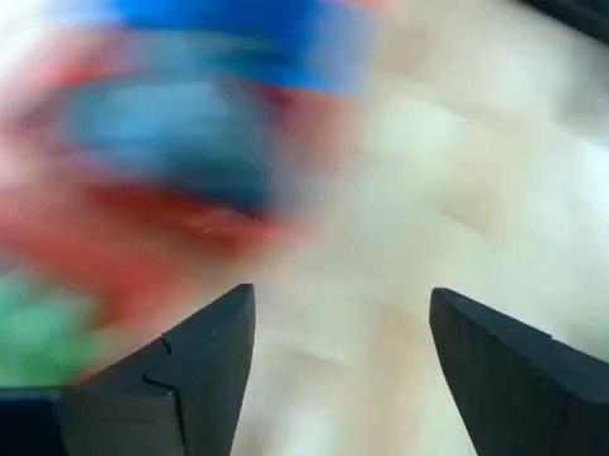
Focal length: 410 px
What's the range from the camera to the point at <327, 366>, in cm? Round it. 23 cm
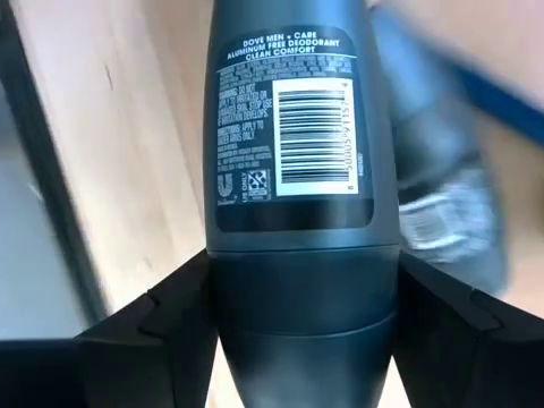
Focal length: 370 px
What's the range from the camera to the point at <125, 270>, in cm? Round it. 20 cm
